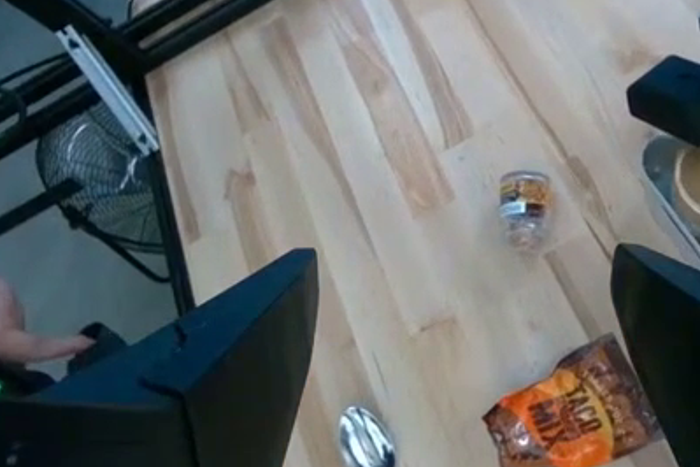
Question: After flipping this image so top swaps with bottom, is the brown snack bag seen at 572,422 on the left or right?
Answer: Right.

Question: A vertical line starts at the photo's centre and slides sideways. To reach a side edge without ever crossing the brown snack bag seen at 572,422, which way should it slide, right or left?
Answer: Left.

